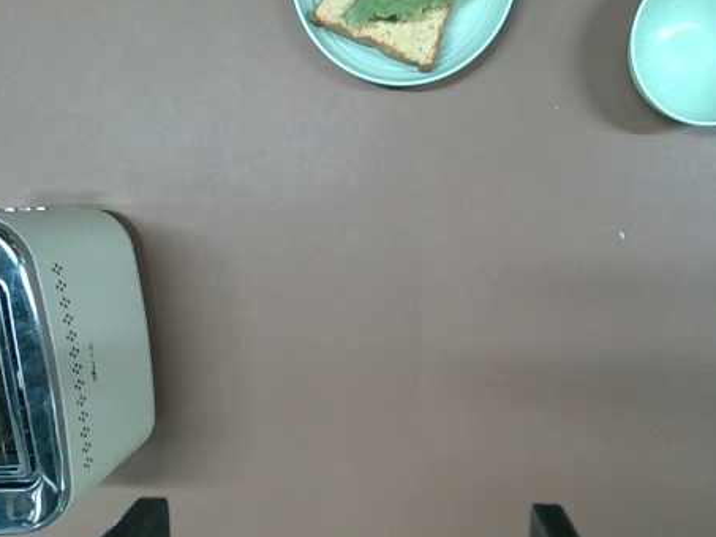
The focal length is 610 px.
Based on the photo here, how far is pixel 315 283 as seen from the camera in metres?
0.604

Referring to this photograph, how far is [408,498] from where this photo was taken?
0.619 m

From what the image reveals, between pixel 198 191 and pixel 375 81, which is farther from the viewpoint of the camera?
pixel 198 191

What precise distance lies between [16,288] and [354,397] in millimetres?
314

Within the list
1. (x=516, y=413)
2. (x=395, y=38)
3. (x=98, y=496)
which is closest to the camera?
(x=395, y=38)

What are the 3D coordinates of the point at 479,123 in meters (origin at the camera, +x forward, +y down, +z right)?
(0.569, -0.133, 0.113)

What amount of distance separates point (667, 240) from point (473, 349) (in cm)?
20.9

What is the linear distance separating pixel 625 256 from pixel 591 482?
0.756 feet

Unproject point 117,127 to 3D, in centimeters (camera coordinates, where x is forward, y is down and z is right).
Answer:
(60.7, -13.5, -23.0)

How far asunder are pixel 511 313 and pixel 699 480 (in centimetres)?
25.8

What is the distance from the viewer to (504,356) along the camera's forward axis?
1.939ft

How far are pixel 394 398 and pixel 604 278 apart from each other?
23.5 centimetres

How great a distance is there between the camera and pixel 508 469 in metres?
0.604

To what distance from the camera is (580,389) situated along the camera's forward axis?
58.6 cm

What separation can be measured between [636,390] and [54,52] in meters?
0.648

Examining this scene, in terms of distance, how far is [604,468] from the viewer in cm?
59.3

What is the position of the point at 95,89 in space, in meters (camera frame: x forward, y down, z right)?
(0.605, -0.170, -0.249)

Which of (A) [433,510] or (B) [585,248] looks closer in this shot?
(B) [585,248]

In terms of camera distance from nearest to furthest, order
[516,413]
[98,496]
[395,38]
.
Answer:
[395,38] → [516,413] → [98,496]

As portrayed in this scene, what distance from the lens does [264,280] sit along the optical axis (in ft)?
1.999

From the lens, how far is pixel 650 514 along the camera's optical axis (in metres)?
0.592

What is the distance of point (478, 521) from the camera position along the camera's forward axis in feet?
2.014

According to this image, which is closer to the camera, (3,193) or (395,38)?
(395,38)
